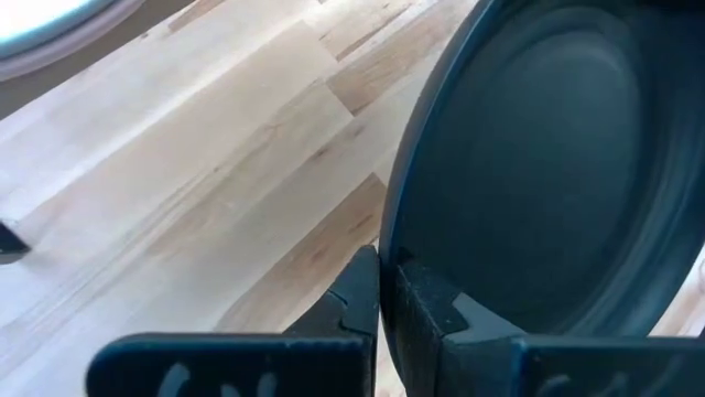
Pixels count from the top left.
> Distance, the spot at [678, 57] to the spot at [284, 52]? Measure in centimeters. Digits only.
24.6
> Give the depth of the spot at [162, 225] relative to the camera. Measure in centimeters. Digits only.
25.1
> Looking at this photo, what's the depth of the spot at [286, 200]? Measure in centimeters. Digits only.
28.0
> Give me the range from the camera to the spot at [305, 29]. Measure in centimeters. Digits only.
29.5
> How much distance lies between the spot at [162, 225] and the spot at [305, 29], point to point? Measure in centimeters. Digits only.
19.1
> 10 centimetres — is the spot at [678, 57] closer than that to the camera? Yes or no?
No
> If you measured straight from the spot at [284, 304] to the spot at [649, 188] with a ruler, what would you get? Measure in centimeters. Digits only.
23.7
